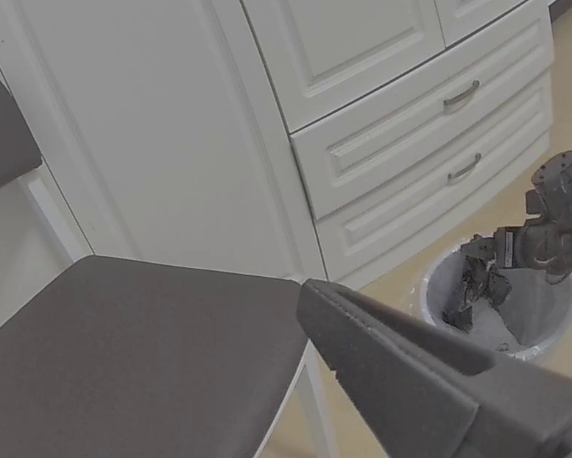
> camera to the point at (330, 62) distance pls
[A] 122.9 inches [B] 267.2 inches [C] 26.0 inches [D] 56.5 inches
[C] 26.0 inches
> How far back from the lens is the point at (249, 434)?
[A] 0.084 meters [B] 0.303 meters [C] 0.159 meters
[B] 0.303 meters
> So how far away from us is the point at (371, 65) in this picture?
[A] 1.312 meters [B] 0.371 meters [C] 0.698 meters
[C] 0.698 meters
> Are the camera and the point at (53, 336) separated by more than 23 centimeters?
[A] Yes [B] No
[A] Yes
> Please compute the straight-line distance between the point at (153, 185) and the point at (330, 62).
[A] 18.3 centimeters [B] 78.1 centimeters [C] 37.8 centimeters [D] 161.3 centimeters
[C] 37.8 centimeters
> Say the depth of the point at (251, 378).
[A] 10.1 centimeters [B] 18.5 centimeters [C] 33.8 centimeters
[C] 33.8 centimeters
